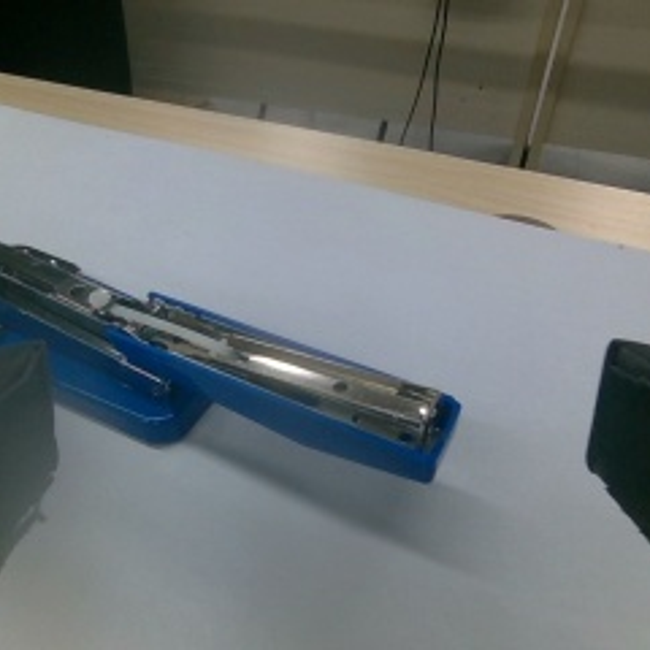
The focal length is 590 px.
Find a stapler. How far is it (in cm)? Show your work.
Pixel: (196, 358)
Opposite edges: (151, 443), (202, 309)
Size in pixels = √((202 - 151)² + (443 - 309)²) = 143 px
Real size ≈ 4.8 cm
Distance = focal length · real size / size in pixels = 590 · 4.8 / 143 = 19.8 cm
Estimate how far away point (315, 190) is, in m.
0.326
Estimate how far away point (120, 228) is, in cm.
30.4
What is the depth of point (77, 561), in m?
0.168
